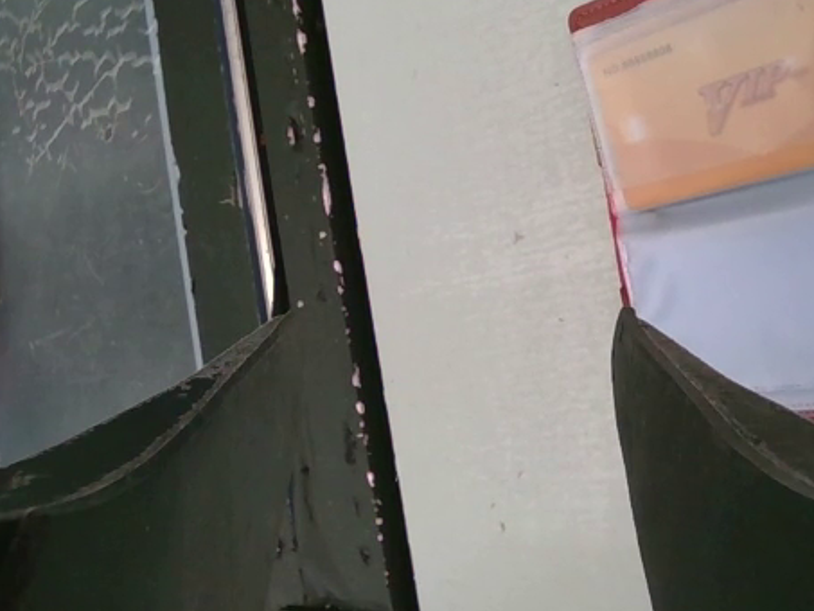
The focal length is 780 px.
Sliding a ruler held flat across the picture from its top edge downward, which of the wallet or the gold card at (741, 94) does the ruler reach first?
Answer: The gold card
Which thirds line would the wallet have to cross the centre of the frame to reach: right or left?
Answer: Left
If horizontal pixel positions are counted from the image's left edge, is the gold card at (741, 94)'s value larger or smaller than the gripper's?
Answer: Larger
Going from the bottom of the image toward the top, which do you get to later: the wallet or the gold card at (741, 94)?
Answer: The gold card
